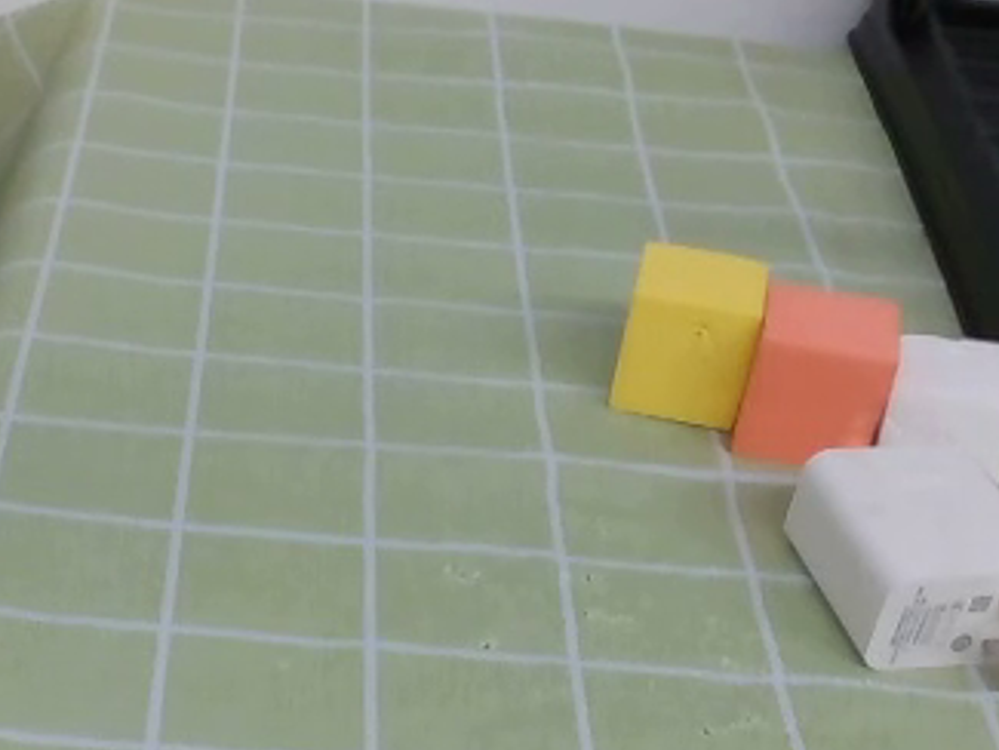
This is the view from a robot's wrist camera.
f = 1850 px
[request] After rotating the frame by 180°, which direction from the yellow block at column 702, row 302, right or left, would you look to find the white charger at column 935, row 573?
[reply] Left
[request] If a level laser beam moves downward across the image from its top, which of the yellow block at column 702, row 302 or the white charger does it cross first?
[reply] The yellow block
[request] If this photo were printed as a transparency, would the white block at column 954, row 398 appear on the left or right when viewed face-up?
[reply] Right
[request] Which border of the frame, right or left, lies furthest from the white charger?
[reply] Left
